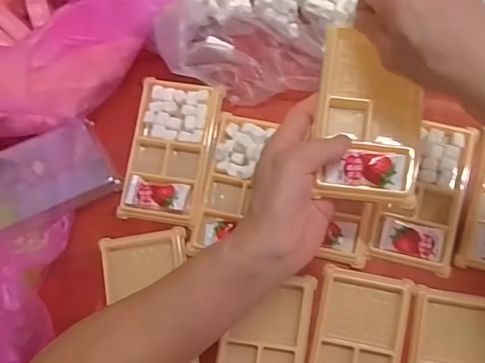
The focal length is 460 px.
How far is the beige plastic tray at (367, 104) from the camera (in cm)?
34.8
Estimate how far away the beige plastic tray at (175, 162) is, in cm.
43.8
